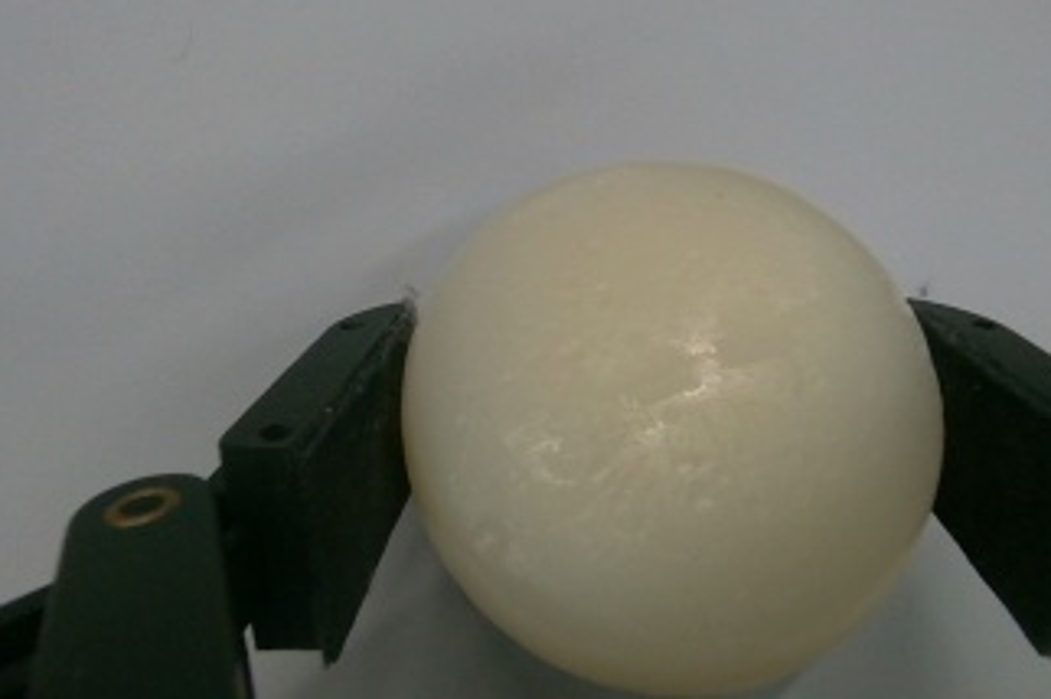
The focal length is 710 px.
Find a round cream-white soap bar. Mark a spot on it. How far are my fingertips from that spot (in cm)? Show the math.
Where the fingertips would meet: at (645, 354), depth ~ 11.4 cm
Round cream-white soap bar: at (674, 396), depth ~ 7.1 cm
Forward = object depth - fingertip depth = 7.1 - 11.4 = -4.3 cm
Right of the fingertips ~ -0.1 cm
Down from the fingertips ~ 0.2 cm
Total distance = sqrt(forward**2 + right**2 + down**2) = sqrt((-4.3)**2 + (-0.1)**2 + 0.2**2) = 4.3 cm
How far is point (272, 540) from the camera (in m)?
0.066
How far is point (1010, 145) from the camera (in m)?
0.145
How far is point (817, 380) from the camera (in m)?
0.073
